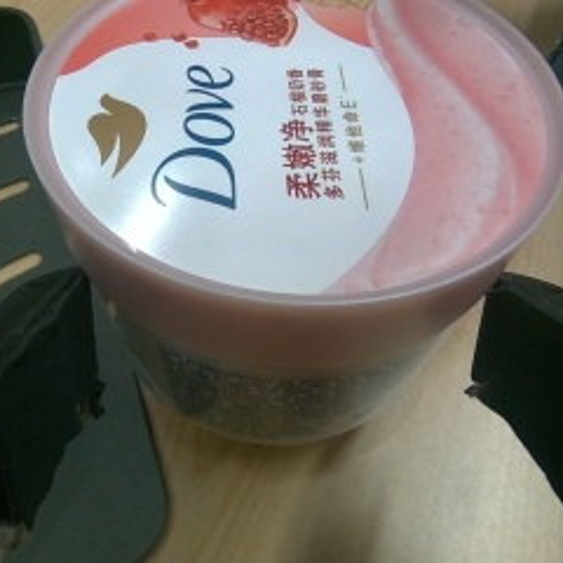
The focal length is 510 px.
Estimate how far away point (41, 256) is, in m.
0.193
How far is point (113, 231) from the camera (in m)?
0.068
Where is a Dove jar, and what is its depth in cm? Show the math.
Location: (299, 153)
Edge pixels: (59, 221), (540, 221)
Apparent size = 540 - 59 = 481 px
Actual size: about 6.7 cm
Distance from the camera = focal length * actual size / apparent size = 510 * 6.7 / 481 = 7.1 cm
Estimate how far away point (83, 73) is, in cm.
8.3
